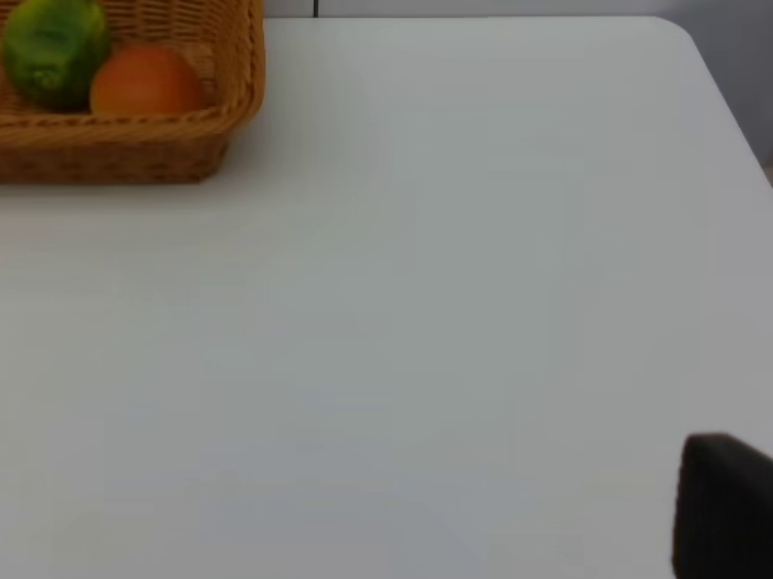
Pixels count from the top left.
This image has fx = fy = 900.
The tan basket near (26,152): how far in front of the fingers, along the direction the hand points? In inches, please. 15.8 inches.
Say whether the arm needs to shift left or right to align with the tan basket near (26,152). Left, that's it.
